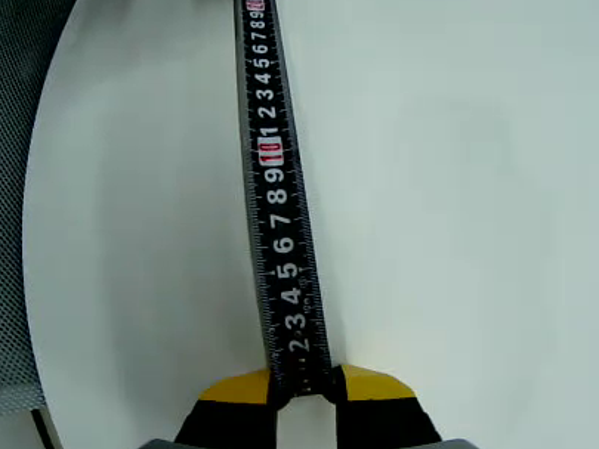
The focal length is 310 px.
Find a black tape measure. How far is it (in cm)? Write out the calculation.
Position in the image: (277, 203)
Endpoints: (246, 190), (301, 182)
Span in the image = sqrt((301 - 246)^2 + (190 - 182)^2) = 56 px
Real span ≈ 2.3 cm
Depth = focal length * real span / span in the image = 310 * 2.3 / 56 = 12.7 cm
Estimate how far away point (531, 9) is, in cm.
15.6
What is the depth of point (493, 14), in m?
0.15
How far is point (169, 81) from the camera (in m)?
0.15
